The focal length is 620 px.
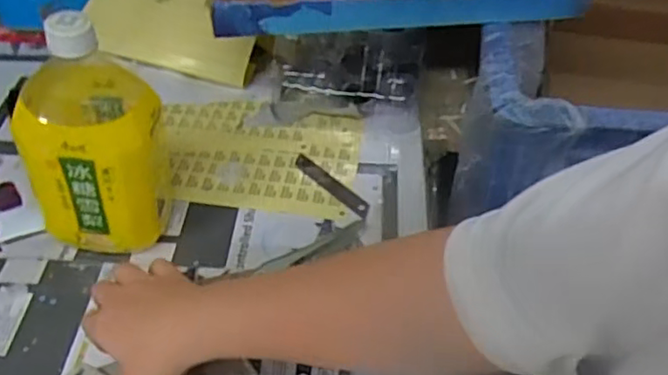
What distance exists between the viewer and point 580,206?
0.900ft

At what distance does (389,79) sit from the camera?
0.608 m

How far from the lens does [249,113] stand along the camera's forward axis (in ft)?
2.117

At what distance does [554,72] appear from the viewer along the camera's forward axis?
2.830 ft

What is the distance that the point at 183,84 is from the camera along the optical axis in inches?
27.47

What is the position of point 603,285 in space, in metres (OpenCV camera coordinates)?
(0.110, 0.040, 0.250)

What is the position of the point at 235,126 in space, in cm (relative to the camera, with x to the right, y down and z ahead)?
(-10.1, -6.3, 63.4)

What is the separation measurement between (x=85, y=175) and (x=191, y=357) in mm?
163

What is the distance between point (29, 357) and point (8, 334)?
0.028m

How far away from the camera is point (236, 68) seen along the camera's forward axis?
665 millimetres

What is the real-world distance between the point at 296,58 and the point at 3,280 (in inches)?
12.95

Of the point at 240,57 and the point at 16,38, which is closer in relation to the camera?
the point at 240,57

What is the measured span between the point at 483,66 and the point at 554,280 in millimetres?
310

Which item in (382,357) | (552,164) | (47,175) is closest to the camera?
(382,357)

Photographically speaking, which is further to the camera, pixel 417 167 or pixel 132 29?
pixel 132 29

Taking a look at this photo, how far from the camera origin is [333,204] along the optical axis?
56.5 centimetres

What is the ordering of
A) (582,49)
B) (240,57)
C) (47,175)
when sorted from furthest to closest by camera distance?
(582,49)
(240,57)
(47,175)

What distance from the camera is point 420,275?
325mm

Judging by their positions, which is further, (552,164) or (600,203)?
(552,164)

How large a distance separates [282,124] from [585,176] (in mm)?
391

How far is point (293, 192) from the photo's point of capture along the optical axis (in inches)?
22.60

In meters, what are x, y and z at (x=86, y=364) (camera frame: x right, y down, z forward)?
(-0.176, 0.125, 0.437)

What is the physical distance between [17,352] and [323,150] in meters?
0.314
